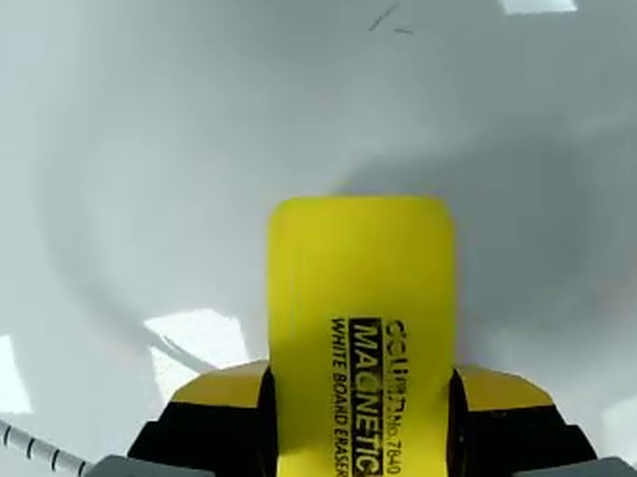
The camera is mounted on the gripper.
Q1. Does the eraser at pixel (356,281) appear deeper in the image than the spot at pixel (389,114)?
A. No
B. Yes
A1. A.

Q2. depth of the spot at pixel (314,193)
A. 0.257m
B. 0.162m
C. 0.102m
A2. B.

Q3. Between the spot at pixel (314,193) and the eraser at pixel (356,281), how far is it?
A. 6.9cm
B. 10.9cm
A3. A.

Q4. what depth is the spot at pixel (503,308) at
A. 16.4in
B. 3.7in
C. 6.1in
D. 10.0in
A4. C.

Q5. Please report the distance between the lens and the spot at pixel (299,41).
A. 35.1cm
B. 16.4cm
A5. B.

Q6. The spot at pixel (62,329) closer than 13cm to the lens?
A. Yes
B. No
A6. B.

